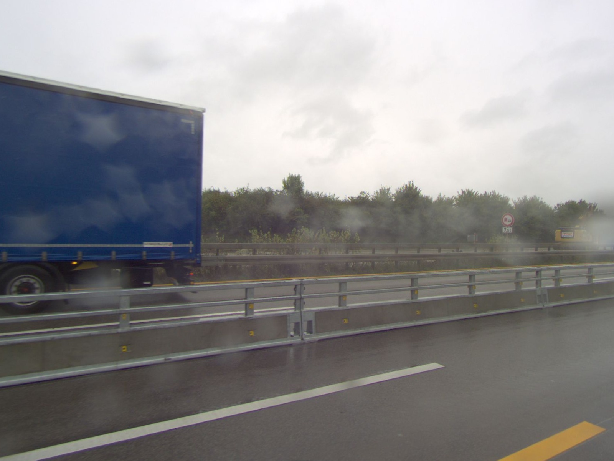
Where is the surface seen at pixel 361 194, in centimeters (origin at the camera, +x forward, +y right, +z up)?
(4884, 700, 444)

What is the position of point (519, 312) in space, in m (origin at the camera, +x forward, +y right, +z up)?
(7.85, 4.39, -1.63)

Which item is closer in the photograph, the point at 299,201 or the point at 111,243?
the point at 111,243

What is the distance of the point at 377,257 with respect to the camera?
15553 millimetres

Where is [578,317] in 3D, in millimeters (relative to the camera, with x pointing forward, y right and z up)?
(9457, 6773, -2072)

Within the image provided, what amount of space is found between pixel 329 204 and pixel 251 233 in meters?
36.9

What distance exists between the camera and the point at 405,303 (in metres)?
6.33

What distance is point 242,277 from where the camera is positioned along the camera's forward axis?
861 cm

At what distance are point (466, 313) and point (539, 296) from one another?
2.56m

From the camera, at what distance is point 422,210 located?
50952mm

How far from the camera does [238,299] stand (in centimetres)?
827

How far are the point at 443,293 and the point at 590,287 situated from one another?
16.3ft

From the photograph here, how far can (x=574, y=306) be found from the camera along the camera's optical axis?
853 cm

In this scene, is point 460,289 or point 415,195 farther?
point 415,195

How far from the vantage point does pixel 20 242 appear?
645 centimetres

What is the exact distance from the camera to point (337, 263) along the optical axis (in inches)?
597

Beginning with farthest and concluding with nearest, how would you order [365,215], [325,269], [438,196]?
[438,196] > [365,215] > [325,269]

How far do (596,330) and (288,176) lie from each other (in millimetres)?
37448

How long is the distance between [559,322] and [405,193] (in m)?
44.5

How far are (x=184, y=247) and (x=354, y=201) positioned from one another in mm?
42314

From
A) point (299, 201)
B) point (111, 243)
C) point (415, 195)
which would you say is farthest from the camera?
point (415, 195)

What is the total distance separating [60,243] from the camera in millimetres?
6757

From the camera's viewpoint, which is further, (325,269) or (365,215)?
(365,215)
